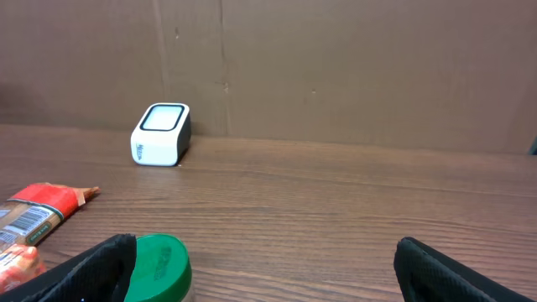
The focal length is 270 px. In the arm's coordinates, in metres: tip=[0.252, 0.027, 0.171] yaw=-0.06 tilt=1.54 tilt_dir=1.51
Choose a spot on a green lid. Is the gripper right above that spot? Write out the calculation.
Green lid: pixel (161, 278)
Spot straight below the gripper: below the picture
Gap right in the picture ≈ -0.076 m
Gap up in the picture ≈ 0.066 m
Picture right, in the arm's axes = (cos(yaw), sin(yaw)) = (cos(-0.06), sin(-0.06)) = (0.998, -0.060)
Picture up, in the arm's axes = (-sin(yaw), cos(yaw)) = (0.060, 0.998)
Move = gap right * picture right + gap up * picture up = -0.076 * (0.998, -0.060) + 0.066 * (0.060, 0.998) = (-0.072, 0.070) m
Goal = tip + move = (0.252, 0.027) + (-0.072, 0.070) = (0.180, 0.097) m
Length of the move = sqrt((-0.072)^2 + 0.070^2) = 0.100 m
Lined up (within 0.02 m)? 0.100 >= 0.02, so no
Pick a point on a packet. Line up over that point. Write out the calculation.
Packet: pixel (39, 206)
Spot straight below the gripper: below the picture
Gap right in the picture ≈ -0.299 m
Gap up in the picture ≈ 0.213 m
Picture right, in the arm's axes = (cos(yaw), sin(yaw)) = (cos(-0.06), sin(-0.06)) = (0.998, -0.060)
Picture up, in the arm's axes = (-sin(yaw), cos(yaw)) = (0.060, 0.998)
Move = gap right * picture right + gap up * picture up = -0.299 * (0.998, -0.060) + 0.213 * (0.060, 0.998) = (-0.286, 0.231) m
Goal = tip + move = (0.252, 0.027) + (-0.286, 0.231) = (-0.034, 0.258) m
Length of the move = sqrt((-0.286)^2 + 0.231^2) = 0.368 m
Lined up to begin with (within 0.02 m)? 0.368 >= 0.02, so no
